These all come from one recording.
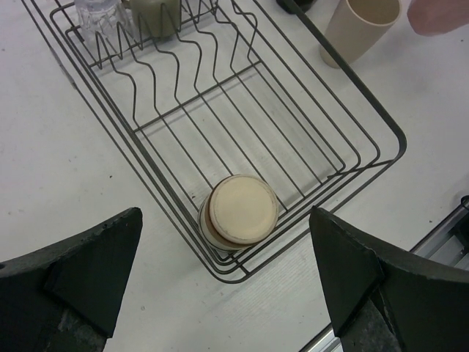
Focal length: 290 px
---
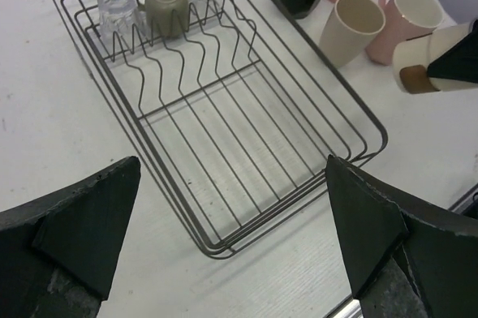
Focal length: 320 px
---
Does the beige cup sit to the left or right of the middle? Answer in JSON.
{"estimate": "right"}

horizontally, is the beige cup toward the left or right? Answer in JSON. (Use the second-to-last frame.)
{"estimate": "left"}

